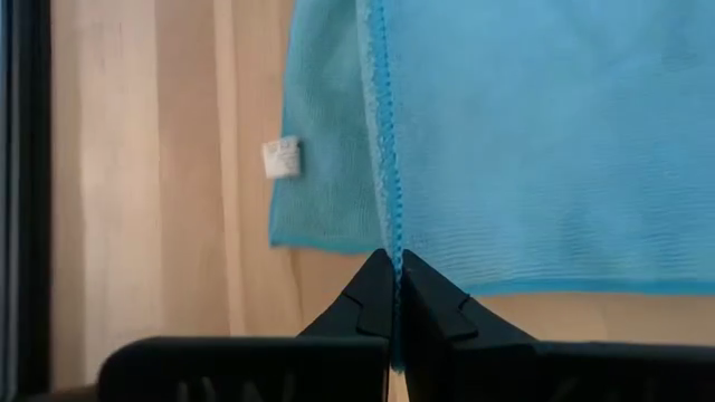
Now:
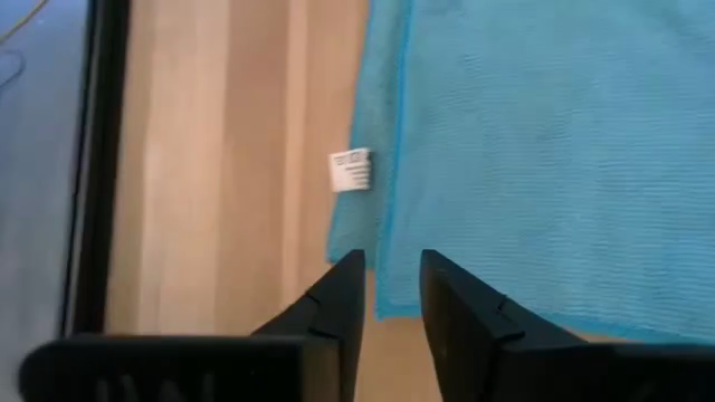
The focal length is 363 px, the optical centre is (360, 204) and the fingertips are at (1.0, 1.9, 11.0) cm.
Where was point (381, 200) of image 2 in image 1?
[312, 183]
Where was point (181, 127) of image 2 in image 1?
[115, 128]
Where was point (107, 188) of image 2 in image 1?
[42, 194]
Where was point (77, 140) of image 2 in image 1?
[4, 146]
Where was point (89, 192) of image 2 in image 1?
[22, 200]
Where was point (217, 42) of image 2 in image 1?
[145, 41]
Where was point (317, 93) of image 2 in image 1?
[247, 86]
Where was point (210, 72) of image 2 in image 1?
[141, 70]
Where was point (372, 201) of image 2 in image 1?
[304, 185]
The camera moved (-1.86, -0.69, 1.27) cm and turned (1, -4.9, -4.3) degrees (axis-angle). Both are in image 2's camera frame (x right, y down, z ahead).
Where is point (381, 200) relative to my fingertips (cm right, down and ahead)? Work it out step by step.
In image 1: (312, 183)
Lens distortion: small
With the camera's turn undone = (312, 183) rotated by (-1, 4.9, 4.3) degrees = (345, 187)
Parallax in x = 345 - 381 = -36 px
Pixels from centre = 345 - 360 = -15 px
Depth = (focal length · move right - pixels from centre · move ahead) / parallax = (363 · (-1.86) - (-15) · 1.27) / (-36) = (-675.18 - (-19.05)) / (-36) = -656.13 / (-36) = 18.2 cm
Right of the camera = (x - centre x) · depth / focal length = (381 - 360) · 18.2 / 363 = 1.1 cm
Down from the camera = (y - centre y) · depth / focal length = (200 - 204) · 18.2 / 363 = -0.2 cm
Offset = (right, down, depth) - fingertips = (1.1, -0.2, 18.2) - (1.0, 1.9, 11.0) = (0.1, -2.1, 7.2) cm
Would the fingertips close on that exact spot? no
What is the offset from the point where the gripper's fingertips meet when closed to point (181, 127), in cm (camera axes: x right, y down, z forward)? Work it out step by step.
In image 1: (115, 128)
Lens distortion: small
With the camera's turn undone = (115, 128) rotated by (-1, 4.9, 4.3) degrees = (164, 122)
Parallax in x = 164 - 181 = -17 px
Pixels from centre = 164 - 360 = -196 px
Depth = (focal length · move right - pixels from centre · move ahead) / parallax = (363 · (-1.86) - (-196) · 1.27) / (-17) = (-675.18 - (-248.92)) / (-17) = -426.26 / (-17) = 25.1 cm
Right of the camera = (x - centre x) · depth / focal length = (181 - 360) · 25.1 / 363 = -12.4 cm
Down from the camera = (y - centre y) · depth / focal length = (127 - 204) · 25.1 / 363 = -5.3 cm
Offset = (right, down, depth) - fingertips = (-12.4, -5.3, 25.1) - (1.0, 1.9, 11.0) = (-13.4, -7.2, 14.1) cm
Would the fingertips close on that exact spot? no
